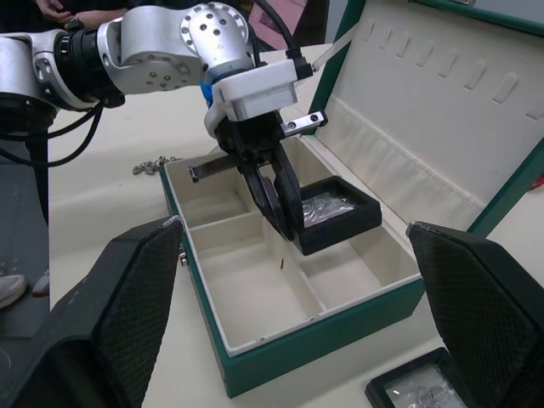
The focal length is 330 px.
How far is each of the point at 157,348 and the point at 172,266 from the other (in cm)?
2.1

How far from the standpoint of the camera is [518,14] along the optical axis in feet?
0.671

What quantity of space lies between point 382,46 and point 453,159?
13.0cm

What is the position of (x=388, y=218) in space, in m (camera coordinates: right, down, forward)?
(0.104, 0.013, 0.295)

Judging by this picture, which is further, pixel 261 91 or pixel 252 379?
pixel 252 379

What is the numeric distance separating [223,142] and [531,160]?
209 millimetres

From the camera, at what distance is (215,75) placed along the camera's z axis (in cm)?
25.1

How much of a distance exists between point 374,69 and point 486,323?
0.301 m

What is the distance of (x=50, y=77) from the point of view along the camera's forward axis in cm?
27.0

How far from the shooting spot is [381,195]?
0.320 meters

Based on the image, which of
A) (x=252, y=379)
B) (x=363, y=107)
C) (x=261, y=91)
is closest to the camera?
(x=261, y=91)

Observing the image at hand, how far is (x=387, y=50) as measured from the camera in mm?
306

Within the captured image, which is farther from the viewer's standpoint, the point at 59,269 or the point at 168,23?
the point at 59,269

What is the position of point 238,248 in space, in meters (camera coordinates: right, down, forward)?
(-0.033, 0.045, 0.334)

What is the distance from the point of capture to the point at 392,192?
0.308 m

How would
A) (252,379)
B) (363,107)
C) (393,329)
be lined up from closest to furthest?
(252,379)
(393,329)
(363,107)

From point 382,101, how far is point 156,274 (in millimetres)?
294

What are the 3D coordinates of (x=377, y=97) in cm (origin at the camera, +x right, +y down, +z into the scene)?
(10.2, -10.2, 32.0)

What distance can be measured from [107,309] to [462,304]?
75 millimetres

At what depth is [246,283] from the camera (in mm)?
304

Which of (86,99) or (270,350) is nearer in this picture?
(270,350)

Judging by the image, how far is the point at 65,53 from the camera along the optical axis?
267mm

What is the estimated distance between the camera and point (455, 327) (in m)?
0.079
